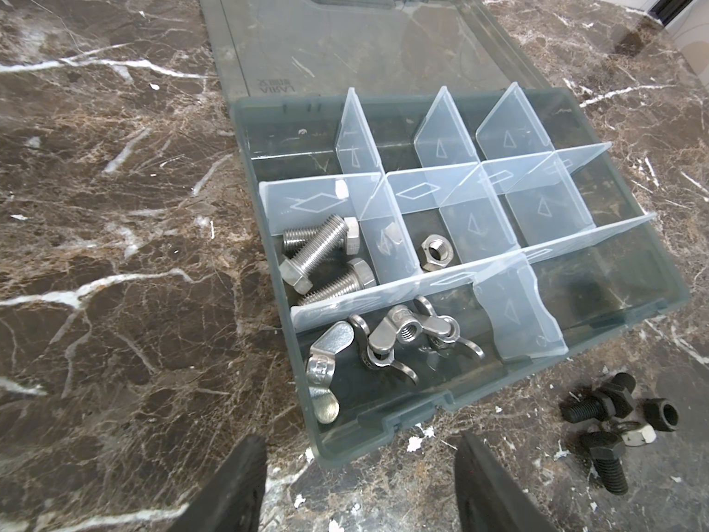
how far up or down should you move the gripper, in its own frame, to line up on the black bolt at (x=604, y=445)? 4.0 inches down
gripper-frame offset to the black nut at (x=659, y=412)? 9.2 inches right; 4.3 inches down; 4.2 inches forward
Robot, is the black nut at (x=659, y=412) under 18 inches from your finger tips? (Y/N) Y
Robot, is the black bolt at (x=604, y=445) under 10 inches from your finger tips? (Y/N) Y
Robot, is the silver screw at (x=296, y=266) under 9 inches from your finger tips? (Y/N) Y
